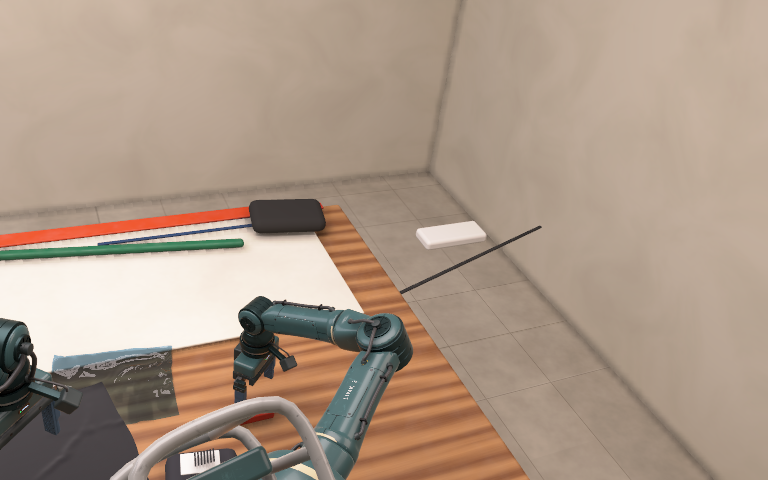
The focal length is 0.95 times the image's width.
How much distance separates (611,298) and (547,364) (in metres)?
0.371

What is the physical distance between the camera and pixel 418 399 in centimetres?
170.4

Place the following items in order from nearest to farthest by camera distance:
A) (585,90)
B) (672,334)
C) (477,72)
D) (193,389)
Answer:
1. (193,389)
2. (672,334)
3. (585,90)
4. (477,72)

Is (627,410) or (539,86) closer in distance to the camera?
(627,410)

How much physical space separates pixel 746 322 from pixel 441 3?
2106mm

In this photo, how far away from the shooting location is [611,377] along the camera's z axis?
297.0cm

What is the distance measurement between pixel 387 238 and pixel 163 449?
2.909 meters

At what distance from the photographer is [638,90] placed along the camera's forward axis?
2.680 metres

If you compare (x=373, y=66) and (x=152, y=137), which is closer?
(x=152, y=137)

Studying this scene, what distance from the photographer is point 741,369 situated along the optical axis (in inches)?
95.63

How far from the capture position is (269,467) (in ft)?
2.500

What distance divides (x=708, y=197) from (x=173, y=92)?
2280 mm

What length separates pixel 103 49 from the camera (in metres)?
3.095

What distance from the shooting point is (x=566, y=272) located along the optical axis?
3.197 metres

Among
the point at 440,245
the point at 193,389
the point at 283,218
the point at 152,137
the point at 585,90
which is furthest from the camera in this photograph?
the point at 152,137

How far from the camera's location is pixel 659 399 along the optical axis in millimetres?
2788

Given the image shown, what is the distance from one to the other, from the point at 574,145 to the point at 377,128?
1209mm

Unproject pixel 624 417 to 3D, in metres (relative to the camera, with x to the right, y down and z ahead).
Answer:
(0.915, 0.675, 2.792)

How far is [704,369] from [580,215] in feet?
2.631

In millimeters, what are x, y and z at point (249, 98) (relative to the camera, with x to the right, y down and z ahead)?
(-641, -674, 3499)

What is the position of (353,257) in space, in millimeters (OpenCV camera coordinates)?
(-89, 51, 2136)

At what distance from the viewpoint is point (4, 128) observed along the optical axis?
3110mm

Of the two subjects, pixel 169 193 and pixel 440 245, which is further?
pixel 169 193
